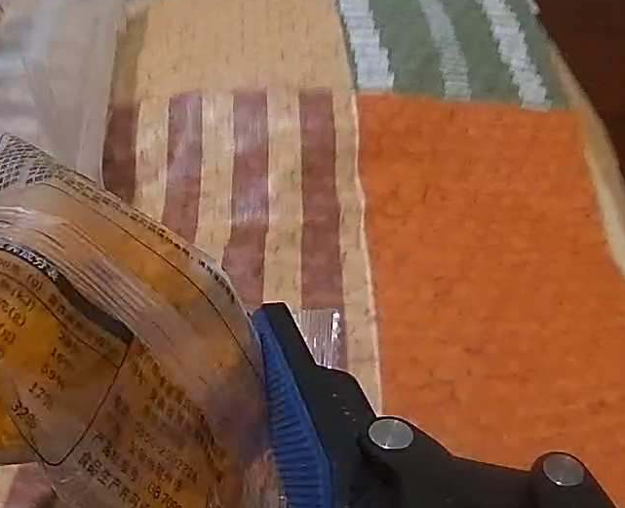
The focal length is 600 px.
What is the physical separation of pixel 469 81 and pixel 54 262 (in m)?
0.199

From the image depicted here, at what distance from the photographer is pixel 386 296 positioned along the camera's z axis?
181 mm

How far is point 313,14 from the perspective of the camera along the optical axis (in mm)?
251

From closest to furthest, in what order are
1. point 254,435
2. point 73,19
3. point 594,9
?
point 254,435 → point 73,19 → point 594,9

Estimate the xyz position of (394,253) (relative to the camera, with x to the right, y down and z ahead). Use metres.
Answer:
(0.026, 0.000, 0.192)

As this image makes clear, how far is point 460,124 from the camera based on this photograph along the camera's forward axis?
8.83 inches

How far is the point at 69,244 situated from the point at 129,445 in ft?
0.102

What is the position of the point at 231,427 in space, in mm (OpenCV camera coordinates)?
(-13, 30, 101)

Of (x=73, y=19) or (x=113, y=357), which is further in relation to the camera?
(x=73, y=19)

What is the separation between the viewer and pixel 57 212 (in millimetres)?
86

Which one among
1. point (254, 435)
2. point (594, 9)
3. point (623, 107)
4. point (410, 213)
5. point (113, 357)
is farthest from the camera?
point (594, 9)

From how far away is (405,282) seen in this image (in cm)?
18.5

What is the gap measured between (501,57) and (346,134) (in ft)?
0.286

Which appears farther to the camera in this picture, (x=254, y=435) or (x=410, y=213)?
(x=410, y=213)

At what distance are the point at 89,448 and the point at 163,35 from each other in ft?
0.723

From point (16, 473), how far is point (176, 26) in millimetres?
206

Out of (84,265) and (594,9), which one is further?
(594,9)

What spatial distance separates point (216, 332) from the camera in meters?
0.105

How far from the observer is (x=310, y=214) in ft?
0.653

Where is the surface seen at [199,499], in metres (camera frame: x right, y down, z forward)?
(-0.016, 0.040, 0.092)

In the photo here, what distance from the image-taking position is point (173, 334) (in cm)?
9.5

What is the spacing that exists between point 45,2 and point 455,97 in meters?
0.157

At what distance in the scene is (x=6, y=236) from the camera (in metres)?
0.076
